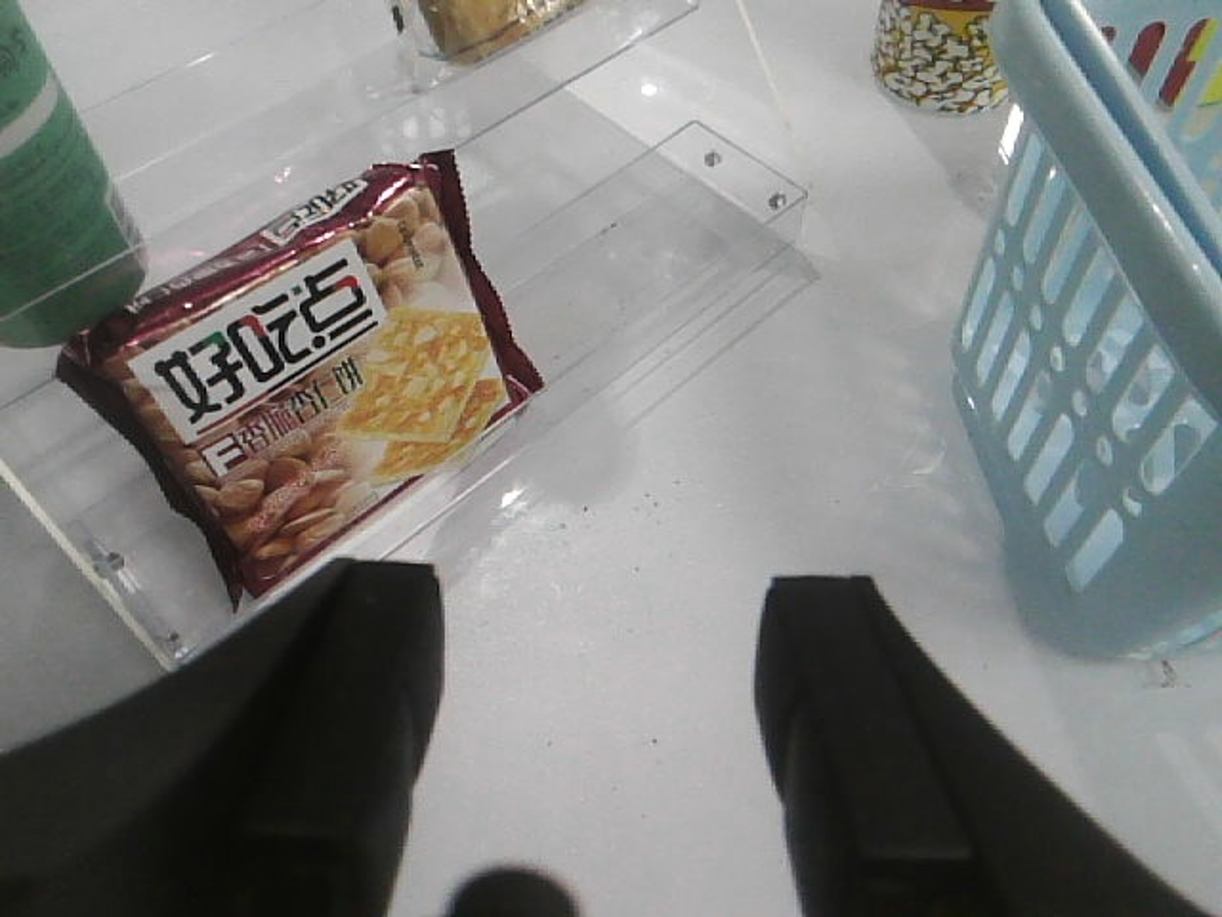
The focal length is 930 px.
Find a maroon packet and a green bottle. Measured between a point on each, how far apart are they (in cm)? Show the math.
Maroon packet: pixel (291, 381), depth ≈ 31.9 cm
Green bottle: pixel (69, 258), depth ≈ 29.6 cm
Gap in the image plane ≈ 7.2 cm
Depth gap = 31.9 − 29.6 = 2.3 cm
Straight-line distance = √(gap in the image plane² + depth gap²) = √(7.2² + 2.3²) = 7.6 cm
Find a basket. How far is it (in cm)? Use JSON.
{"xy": [1089, 335], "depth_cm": 30.5}
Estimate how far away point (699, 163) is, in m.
0.512
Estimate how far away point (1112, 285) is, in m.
0.287
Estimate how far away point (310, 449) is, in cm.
33.5
